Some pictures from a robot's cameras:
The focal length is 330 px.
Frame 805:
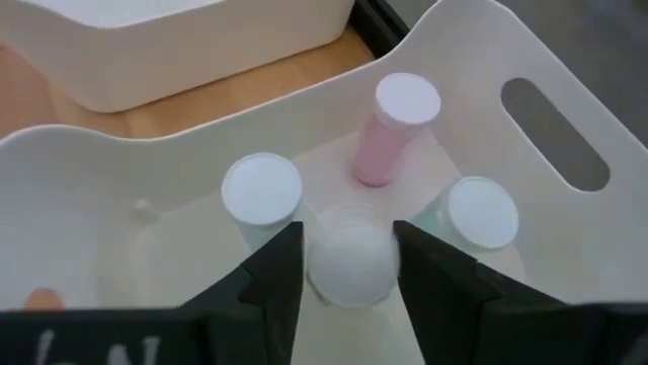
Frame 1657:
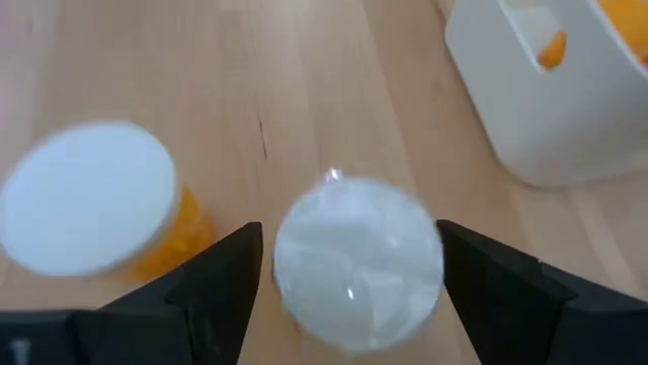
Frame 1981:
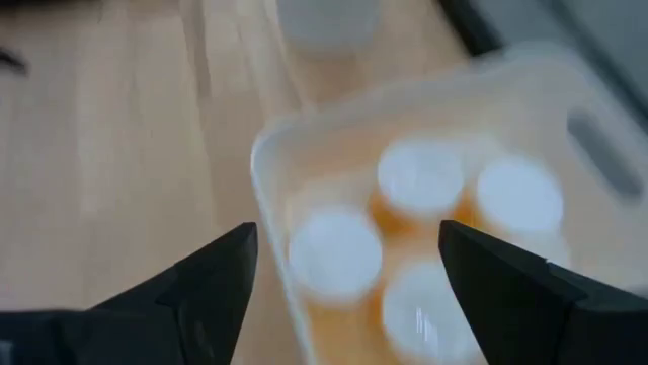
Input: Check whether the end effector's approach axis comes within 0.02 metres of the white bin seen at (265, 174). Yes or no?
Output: no
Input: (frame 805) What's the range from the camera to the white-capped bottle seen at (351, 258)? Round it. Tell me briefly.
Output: 0.09 metres, roughly.
